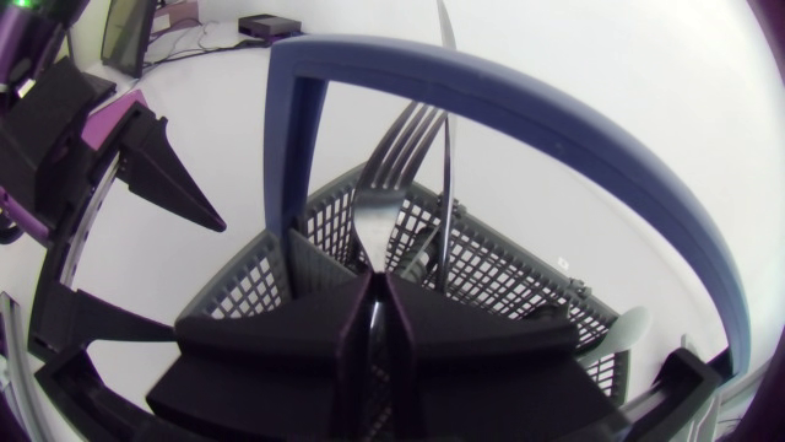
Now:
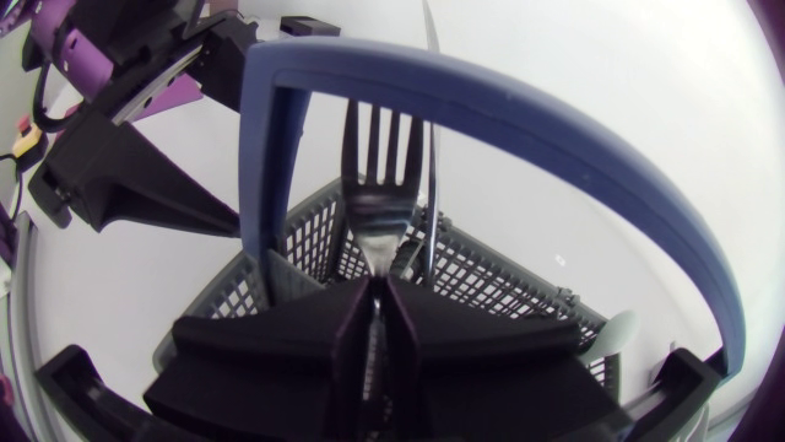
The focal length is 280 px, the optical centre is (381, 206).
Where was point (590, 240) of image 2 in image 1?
[593, 228]
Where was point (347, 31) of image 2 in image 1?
[308, 26]
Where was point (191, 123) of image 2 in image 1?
hidden
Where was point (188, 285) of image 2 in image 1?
[163, 359]
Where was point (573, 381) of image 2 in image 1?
on the gripper
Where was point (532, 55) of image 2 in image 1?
[513, 29]
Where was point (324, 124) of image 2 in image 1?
hidden
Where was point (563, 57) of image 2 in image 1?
[547, 28]
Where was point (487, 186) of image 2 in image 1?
[477, 185]
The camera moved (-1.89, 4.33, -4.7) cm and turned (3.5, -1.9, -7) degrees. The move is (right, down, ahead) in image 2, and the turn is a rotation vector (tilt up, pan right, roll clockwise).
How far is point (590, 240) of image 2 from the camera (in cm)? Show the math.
Same point in image 1: (593, 228)
Lens distortion: too large to triangulate
Depth ≈ 40.2 cm
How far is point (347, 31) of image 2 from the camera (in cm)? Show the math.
Same point in image 1: (308, 26)
Lens distortion: too large to triangulate
Depth ≈ 83.5 cm
